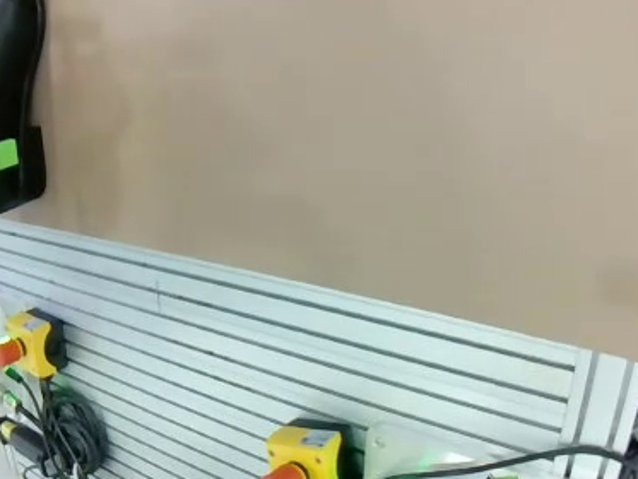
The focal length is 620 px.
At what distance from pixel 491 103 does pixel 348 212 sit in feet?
0.386

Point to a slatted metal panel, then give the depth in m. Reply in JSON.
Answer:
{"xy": [274, 361], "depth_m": 0.648}

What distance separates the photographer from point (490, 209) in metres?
0.349

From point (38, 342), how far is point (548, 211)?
0.739 metres

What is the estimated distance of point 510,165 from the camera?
0.337 m

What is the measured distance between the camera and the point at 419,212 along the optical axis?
37.4cm

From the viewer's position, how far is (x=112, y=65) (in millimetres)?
482

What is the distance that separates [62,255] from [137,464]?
0.325m

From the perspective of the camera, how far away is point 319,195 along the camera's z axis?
409 mm

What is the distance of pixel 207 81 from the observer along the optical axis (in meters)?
0.435

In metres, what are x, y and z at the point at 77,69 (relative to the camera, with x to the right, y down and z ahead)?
(-0.209, -0.154, 0.506)

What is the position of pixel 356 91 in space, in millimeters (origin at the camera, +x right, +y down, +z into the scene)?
(23, -92, 376)

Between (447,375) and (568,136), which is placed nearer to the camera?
(568,136)

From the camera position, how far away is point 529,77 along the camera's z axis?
12.58 inches

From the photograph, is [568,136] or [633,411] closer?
[568,136]

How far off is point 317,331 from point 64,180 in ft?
0.938

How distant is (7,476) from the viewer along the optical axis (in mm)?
1204

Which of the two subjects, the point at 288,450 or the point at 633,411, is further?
the point at 288,450
